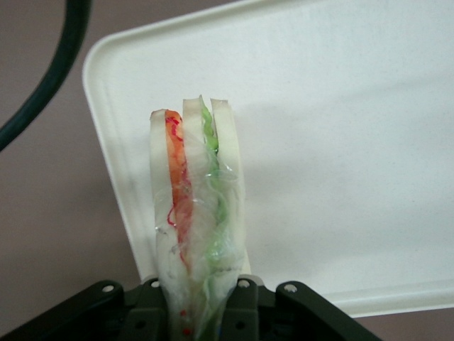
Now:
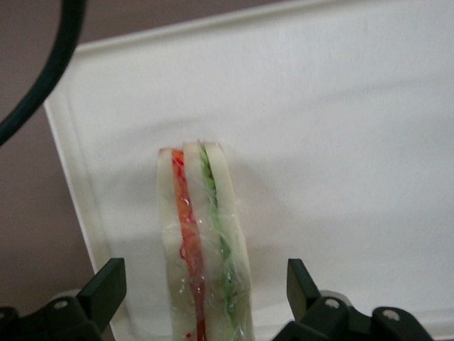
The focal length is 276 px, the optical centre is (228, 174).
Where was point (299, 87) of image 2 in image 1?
[324, 67]
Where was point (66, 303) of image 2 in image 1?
on the gripper
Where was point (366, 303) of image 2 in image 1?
[392, 274]
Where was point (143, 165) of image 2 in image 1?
hidden
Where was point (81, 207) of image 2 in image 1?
[120, 189]
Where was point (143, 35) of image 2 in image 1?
[177, 25]
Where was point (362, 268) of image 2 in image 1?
[387, 239]
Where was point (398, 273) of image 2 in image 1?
[422, 244]
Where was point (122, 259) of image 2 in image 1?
on the gripper
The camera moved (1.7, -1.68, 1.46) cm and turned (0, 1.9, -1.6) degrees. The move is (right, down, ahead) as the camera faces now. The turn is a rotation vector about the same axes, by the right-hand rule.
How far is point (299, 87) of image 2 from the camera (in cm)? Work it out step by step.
Same point in image 1: (324, 67)
Lens distortion: small
Corrected for the turn = (324, 67) rotated by (0, -1.9, 1.6) degrees = (317, 71)
Disparity in x = 317 − 299 = 18 px
Pixels from centre = 317 − 228 = 89 px
Depth = (focal length × move right − pixels from centre × move ahead) ÷ disparity = (276 × 1.7 − 89 × 1.46) ÷ 18 = (469.2 − 129.94) ÷ 18 = 339.26 ÷ 18 = 18.8 cm
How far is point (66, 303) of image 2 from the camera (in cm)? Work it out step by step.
Same point in image 1: it moves with the camera, so can't triangulate
Depth ≈ 10.4 cm
